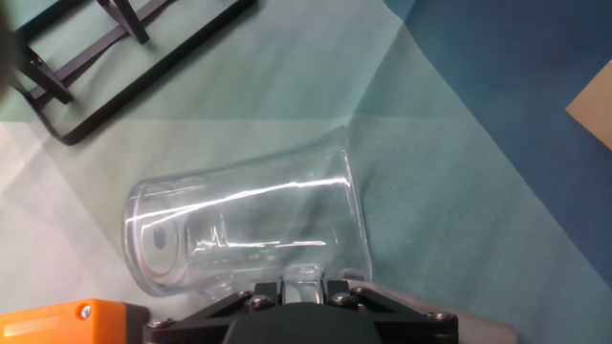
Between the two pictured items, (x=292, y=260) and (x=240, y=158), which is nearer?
(x=292, y=260)

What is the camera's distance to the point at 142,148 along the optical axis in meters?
0.331

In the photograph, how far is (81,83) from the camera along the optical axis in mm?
357

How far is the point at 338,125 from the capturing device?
32.1 cm

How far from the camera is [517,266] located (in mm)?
272

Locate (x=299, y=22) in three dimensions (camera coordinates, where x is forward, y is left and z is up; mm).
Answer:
(359, 7, 121)

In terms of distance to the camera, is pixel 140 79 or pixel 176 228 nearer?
pixel 176 228

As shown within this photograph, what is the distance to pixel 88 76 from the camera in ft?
1.176

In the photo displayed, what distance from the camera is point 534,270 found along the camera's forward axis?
0.887ft

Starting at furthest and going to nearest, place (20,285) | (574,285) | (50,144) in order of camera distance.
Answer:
(50,144)
(20,285)
(574,285)

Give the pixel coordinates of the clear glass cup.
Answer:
(243, 229)

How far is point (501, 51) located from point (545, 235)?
142 millimetres

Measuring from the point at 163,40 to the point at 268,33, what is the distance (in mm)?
89

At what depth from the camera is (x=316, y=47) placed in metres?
0.348

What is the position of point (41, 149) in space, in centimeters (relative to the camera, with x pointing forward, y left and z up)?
(34.0, 20.9, 1.5)

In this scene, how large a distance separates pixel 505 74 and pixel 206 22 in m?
0.243

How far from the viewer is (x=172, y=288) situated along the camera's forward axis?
26.8 centimetres

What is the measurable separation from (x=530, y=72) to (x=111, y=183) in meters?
0.321
